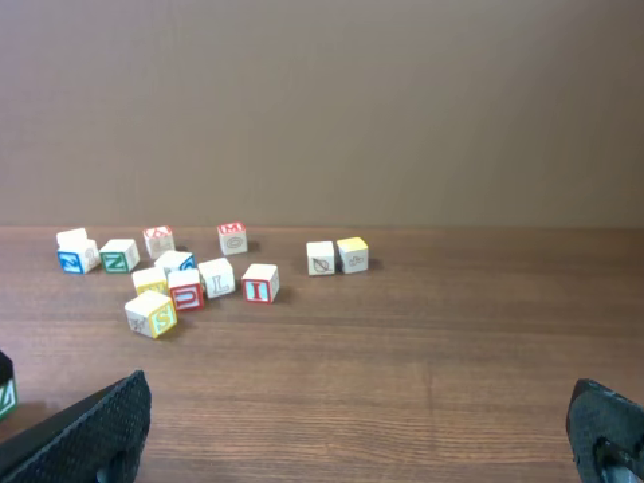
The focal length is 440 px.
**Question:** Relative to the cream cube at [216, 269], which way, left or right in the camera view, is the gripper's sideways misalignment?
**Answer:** right

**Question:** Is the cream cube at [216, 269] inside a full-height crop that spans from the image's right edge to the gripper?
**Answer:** no

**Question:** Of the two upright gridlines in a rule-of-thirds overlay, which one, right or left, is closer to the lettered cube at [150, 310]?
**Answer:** left

